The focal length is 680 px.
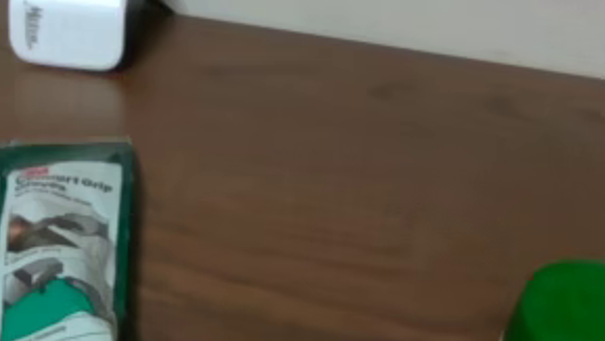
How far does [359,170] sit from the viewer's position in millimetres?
444

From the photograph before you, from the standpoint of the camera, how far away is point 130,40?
1.733 ft

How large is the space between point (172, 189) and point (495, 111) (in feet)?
0.872

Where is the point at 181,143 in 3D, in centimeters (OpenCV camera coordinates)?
(-8.1, -1.8, 44.4)

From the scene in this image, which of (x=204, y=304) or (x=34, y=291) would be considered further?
(x=204, y=304)

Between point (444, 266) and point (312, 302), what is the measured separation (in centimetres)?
8.0

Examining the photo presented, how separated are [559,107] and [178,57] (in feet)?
1.011

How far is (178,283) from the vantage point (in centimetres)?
34.2

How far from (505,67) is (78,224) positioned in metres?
0.414

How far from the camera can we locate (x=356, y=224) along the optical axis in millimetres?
398

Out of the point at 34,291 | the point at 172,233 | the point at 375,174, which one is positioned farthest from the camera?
the point at 375,174

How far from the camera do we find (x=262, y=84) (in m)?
0.525

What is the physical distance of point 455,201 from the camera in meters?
0.428

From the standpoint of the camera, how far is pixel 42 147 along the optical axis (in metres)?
0.390

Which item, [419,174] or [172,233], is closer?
[172,233]

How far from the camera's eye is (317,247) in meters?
0.376

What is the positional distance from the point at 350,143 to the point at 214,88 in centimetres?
11.7

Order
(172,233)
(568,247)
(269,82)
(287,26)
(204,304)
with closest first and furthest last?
(204,304)
(172,233)
(568,247)
(269,82)
(287,26)

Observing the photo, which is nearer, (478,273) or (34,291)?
(34,291)

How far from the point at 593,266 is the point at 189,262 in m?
0.192

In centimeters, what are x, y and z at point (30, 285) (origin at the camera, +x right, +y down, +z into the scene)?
(-11.4, 4.8, 28.2)

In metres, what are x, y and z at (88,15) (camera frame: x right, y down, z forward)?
(-0.157, -0.114, 0.483)

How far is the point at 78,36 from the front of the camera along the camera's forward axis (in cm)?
49.1
